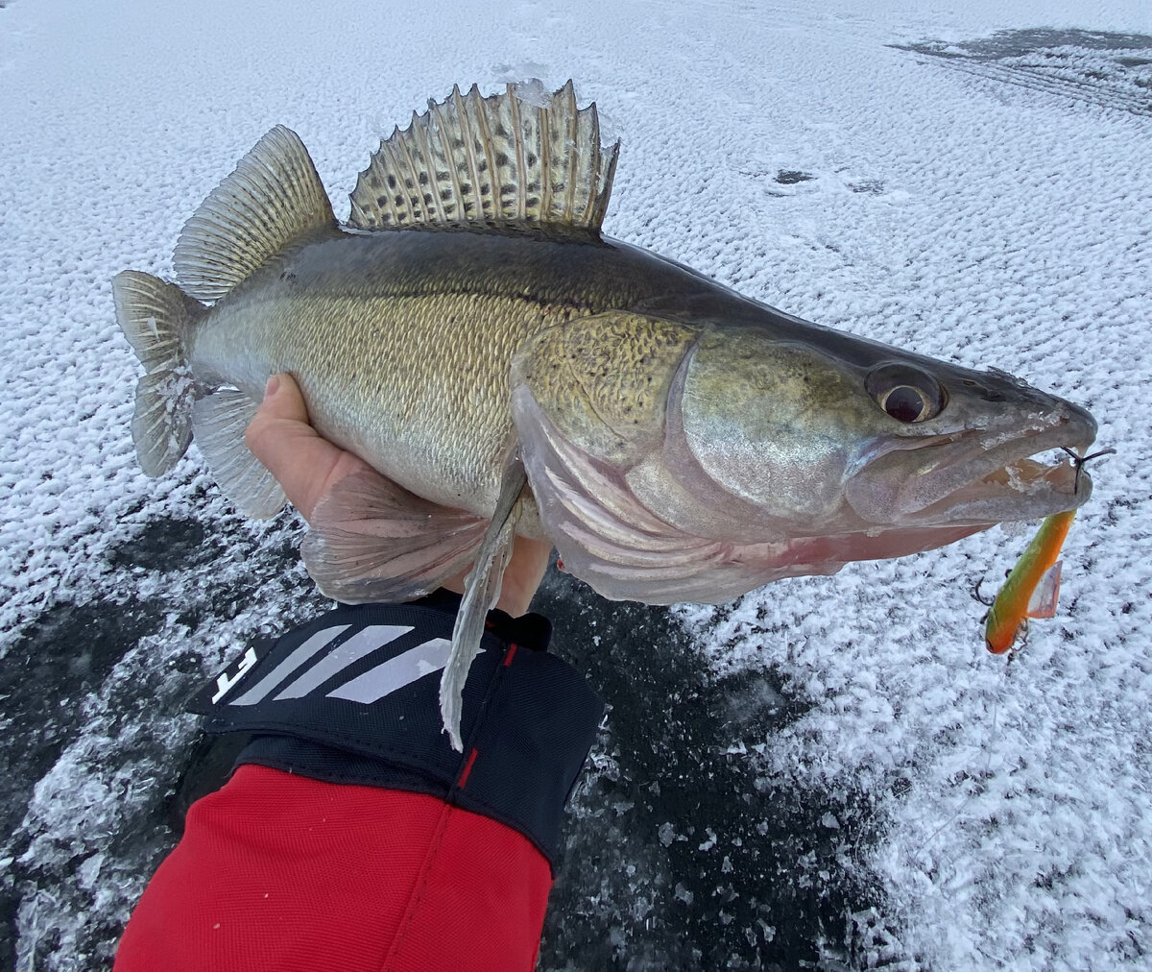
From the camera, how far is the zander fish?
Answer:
26.5 centimetres
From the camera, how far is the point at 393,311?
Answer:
31.4 centimetres
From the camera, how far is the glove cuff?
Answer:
24.1 centimetres
